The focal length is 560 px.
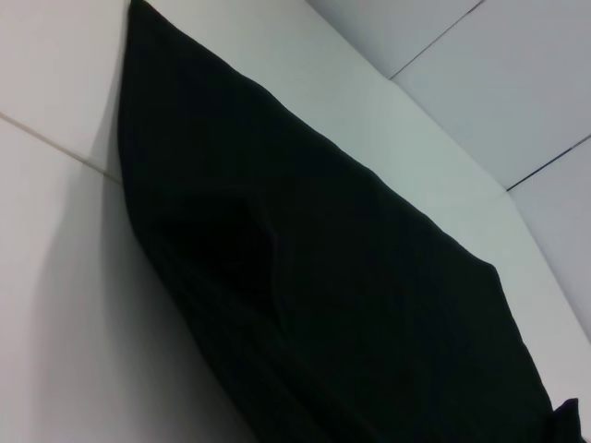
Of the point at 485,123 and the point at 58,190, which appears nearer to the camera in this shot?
the point at 58,190

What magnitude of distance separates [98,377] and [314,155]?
0.989 ft

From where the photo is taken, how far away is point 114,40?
14.78 inches

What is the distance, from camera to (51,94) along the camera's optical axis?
299 millimetres

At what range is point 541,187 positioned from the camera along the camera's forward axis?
1113 mm

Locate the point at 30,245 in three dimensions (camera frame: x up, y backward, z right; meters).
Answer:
(-0.009, -0.236, -0.107)

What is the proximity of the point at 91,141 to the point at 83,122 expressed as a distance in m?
0.013

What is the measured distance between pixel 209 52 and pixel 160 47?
0.181 ft

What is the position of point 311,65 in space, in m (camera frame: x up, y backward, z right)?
(0.189, -0.666, 0.026)

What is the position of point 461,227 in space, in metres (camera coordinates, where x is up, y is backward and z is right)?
(-0.003, -0.747, 0.227)

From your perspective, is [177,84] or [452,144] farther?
[452,144]

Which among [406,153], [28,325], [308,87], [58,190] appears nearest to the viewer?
[28,325]

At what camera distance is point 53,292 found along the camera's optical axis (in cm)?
23.1

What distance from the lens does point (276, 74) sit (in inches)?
22.24

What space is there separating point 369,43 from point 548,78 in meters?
0.328

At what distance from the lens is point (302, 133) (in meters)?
0.486

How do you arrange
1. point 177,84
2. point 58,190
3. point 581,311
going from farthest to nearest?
1. point 581,311
2. point 177,84
3. point 58,190

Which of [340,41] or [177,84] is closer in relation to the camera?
[177,84]

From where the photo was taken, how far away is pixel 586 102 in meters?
1.014

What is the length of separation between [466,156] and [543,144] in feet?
0.512

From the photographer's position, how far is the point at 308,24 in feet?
2.485

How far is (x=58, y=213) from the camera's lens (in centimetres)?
25.7

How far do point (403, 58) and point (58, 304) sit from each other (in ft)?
2.621
